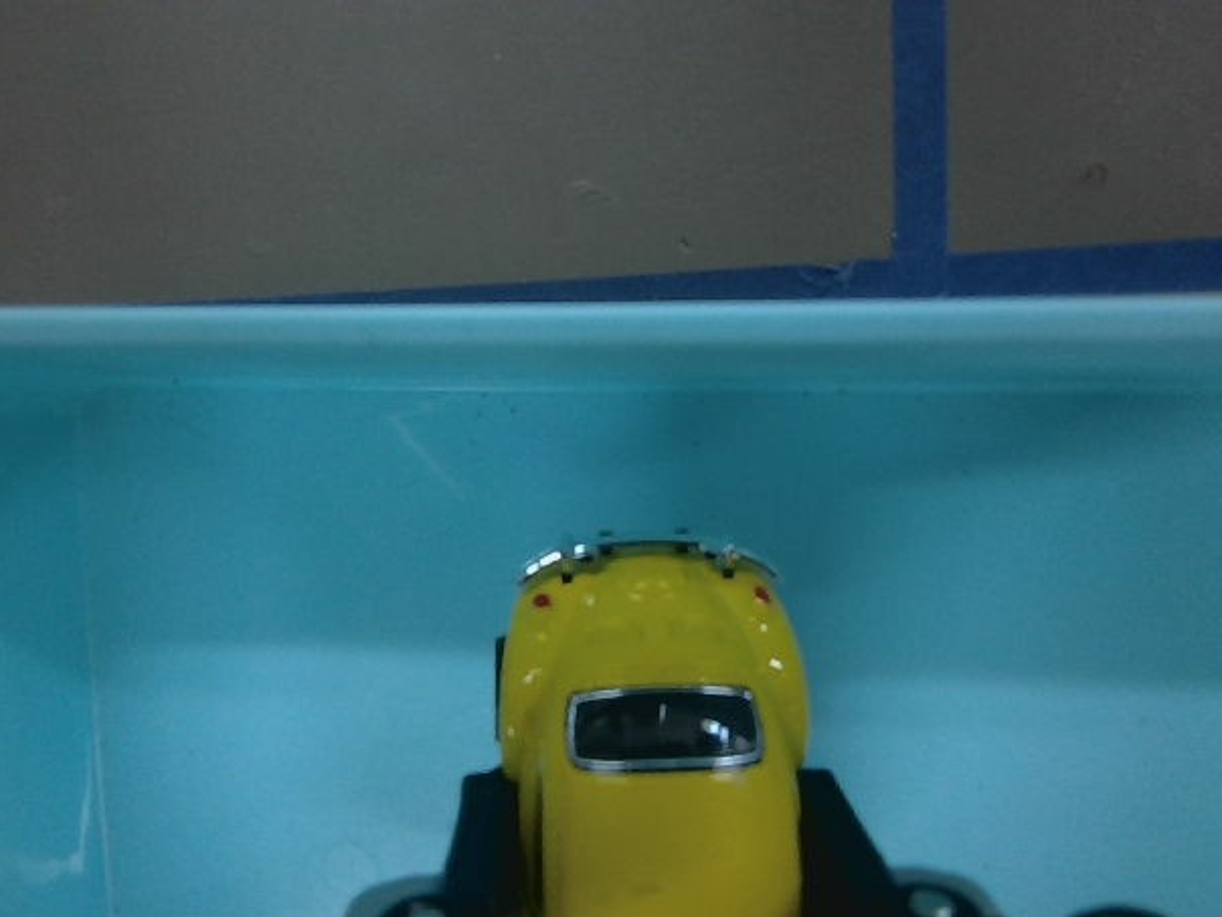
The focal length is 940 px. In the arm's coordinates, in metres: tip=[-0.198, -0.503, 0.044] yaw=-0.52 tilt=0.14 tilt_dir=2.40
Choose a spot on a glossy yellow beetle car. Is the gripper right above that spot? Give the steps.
Glossy yellow beetle car: pixel (652, 697)
Going straight down, the gripper lands at: (647, 824)
Error right in the image: about 0.002 m
Error up in the image: about 0.029 m
Image right, in the arm's axes = (cos(yaw), sin(yaw)) = (cos(-0.52), sin(-0.52)) = (0.868, -0.497)
Image up, in the arm's axes = (-sin(yaw), cos(yaw)) = (0.497, 0.868)
Move = error right * image right + error up * image up = 0.002 * (0.868, -0.497) + 0.029 * (0.497, 0.868) = (0.016, 0.024) m
Target = tip + move = (-0.198, -0.503) + (0.016, 0.024) = (-0.182, -0.479) m
Distance to move = sqrt(0.016^2 + 0.024^2) = 0.029 m
Lined up (within 0.02 m)? 0.029 >= 0.02, so no
